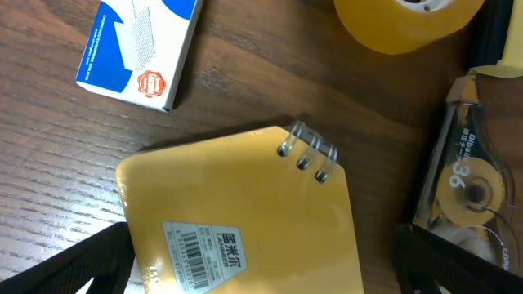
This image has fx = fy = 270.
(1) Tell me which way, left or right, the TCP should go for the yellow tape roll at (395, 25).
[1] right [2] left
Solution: [1] right
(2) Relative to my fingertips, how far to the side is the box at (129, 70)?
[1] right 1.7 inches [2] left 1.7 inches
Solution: [2] left 1.7 inches
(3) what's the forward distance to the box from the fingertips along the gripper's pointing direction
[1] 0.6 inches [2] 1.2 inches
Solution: [1] 0.6 inches
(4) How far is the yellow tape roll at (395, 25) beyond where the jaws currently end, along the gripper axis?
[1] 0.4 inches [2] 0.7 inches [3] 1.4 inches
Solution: [3] 1.4 inches
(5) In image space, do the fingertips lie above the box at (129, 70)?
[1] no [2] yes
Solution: [1] no
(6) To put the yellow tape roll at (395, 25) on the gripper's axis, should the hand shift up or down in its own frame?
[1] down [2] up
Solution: [2] up
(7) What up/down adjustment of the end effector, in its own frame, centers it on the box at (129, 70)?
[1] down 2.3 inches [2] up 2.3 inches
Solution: [2] up 2.3 inches
